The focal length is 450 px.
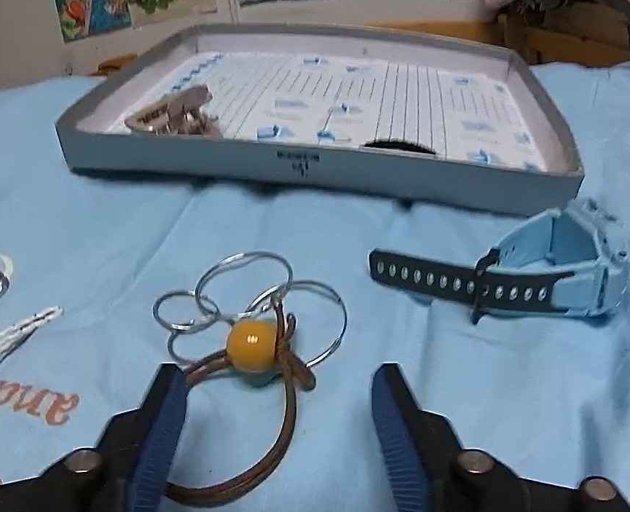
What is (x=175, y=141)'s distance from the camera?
254mm

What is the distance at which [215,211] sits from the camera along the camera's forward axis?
258 mm

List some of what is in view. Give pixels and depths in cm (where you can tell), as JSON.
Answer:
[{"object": "beige clip", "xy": [177, 116], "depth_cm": 28.5}, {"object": "yellow bead", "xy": [251, 344], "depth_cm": 14.4}, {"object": "light blue watch", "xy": [556, 273], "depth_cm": 15.4}, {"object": "grey tray", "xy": [323, 175], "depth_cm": 25.2}, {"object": "dark band", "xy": [392, 146]}, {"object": "wire rings", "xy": [250, 306]}]

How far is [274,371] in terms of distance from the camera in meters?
0.150

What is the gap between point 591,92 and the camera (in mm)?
337

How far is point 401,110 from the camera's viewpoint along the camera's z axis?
0.339 m

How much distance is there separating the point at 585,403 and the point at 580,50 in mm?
809

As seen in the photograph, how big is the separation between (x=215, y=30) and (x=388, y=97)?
0.743 feet

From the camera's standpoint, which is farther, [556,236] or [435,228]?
[435,228]

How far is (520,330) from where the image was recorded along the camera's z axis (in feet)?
0.518

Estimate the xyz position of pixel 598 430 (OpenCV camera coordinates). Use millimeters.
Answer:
(88, 52, 110)

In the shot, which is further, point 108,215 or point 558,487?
point 108,215

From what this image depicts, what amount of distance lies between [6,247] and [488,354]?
0.275 m

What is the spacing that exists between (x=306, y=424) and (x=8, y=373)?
0.410 ft

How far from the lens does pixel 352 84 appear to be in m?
0.375

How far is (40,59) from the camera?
3.716 feet

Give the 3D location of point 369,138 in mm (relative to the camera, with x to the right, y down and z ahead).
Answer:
(39, -81, 304)
